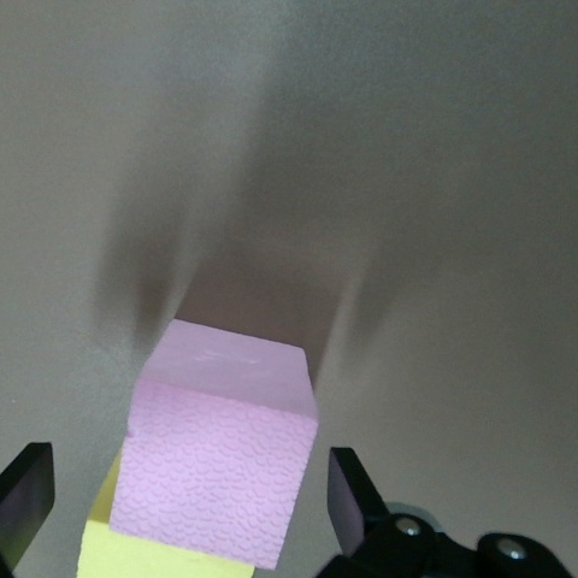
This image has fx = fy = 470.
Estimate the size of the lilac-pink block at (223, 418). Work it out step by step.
Real size ~ 8.2 cm
Endpoints: (191, 548), (244, 337)
Apparent size = sqrt((244 - 191)**2 + (548 - 337)**2) = 218 px
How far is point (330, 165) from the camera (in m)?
0.189
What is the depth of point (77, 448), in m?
0.226
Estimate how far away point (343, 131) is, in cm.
18.6
